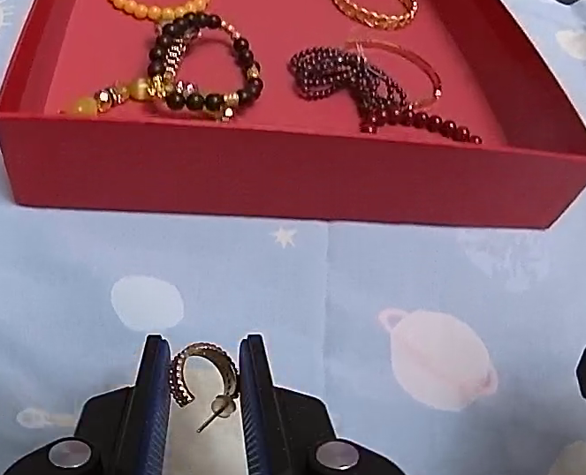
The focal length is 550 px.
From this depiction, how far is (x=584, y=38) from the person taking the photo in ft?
1.28

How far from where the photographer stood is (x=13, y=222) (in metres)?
0.18

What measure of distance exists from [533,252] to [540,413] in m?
0.08

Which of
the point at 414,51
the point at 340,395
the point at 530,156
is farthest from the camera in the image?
the point at 414,51

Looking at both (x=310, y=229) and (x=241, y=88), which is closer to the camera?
(x=310, y=229)

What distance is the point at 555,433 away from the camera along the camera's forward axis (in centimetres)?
18.6

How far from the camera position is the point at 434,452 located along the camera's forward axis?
171 millimetres

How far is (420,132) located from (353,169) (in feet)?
0.29

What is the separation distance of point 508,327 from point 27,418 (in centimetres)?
18.0

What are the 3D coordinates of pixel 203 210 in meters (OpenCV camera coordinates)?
(-0.033, -0.010, 0.200)

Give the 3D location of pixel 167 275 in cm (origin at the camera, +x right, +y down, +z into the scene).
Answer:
(-4.3, 1.3, 18.5)

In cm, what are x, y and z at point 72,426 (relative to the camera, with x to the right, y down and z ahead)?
(-6.4, 5.8, 14.7)

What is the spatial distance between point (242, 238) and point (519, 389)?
0.12 meters

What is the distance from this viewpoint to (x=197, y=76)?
24.8 centimetres

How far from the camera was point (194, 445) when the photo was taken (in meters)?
0.15

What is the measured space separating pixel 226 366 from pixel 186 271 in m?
0.07

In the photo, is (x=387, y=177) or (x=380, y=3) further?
(x=380, y=3)

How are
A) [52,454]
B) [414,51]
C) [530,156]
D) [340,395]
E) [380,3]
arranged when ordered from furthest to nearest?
[380,3] > [414,51] > [530,156] > [340,395] > [52,454]

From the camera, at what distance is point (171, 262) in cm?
18.8

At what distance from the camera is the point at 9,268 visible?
6.67 inches

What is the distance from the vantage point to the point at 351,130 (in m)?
0.25

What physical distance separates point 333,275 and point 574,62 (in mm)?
305
